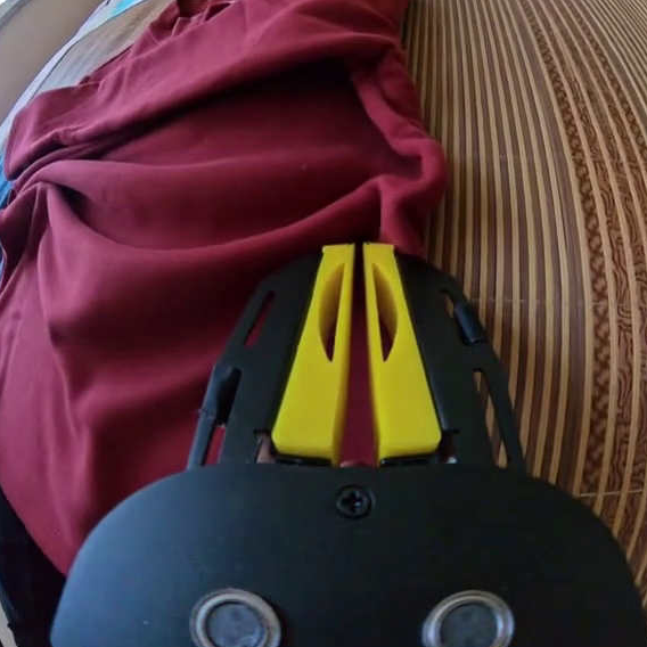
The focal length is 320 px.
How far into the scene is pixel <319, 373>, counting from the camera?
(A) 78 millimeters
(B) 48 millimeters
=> A
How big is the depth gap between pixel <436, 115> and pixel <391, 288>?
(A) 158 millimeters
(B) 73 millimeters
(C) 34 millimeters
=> B
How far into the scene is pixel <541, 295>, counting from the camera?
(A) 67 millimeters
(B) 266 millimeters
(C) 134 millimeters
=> C
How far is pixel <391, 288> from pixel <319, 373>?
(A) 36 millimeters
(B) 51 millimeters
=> A
